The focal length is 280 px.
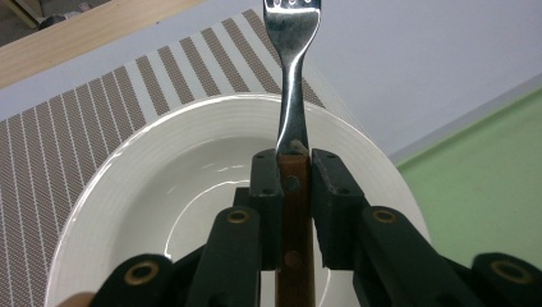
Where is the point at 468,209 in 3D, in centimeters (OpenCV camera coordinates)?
(13.4, 3.8, 18.7)

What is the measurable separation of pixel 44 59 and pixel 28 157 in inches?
5.56

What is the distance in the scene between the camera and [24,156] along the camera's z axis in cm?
23.2

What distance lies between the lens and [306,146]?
10.6 centimetres

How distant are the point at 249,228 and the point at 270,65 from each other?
20.9cm

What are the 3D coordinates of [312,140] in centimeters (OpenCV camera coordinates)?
(2.8, -0.9, 18.8)

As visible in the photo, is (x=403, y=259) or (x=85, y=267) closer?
(x=403, y=259)

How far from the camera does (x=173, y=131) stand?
19.2 centimetres

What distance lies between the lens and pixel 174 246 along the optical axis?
0.190m

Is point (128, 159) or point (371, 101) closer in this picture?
point (128, 159)

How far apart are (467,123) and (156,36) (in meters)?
0.290

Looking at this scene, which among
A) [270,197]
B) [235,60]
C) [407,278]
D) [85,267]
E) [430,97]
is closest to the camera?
[407,278]

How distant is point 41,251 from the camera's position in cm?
19.9

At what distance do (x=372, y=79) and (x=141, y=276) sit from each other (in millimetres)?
232

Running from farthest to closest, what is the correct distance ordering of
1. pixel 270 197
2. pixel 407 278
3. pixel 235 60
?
pixel 235 60 > pixel 270 197 > pixel 407 278

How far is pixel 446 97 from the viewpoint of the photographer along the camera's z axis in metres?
0.225

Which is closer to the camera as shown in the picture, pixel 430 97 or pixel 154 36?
pixel 430 97

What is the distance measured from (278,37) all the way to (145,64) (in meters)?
0.204

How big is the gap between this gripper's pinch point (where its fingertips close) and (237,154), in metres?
0.097

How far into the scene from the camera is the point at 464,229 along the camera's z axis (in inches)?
7.18

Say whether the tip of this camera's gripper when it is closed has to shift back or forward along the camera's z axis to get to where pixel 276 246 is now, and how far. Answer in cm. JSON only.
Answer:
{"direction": "back", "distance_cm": 3.6}

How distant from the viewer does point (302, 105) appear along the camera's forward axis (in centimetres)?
10.8

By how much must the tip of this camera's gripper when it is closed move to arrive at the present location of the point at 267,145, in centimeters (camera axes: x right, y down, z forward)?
(-1.2, -1.4, 8.8)

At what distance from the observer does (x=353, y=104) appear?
0.752 feet

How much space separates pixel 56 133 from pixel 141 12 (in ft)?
0.571

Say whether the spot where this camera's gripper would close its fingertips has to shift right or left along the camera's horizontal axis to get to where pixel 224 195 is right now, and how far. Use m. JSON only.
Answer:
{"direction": "left", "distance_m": 0.044}

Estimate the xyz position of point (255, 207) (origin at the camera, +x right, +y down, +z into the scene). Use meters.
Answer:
(-0.004, 0.015, 0.075)
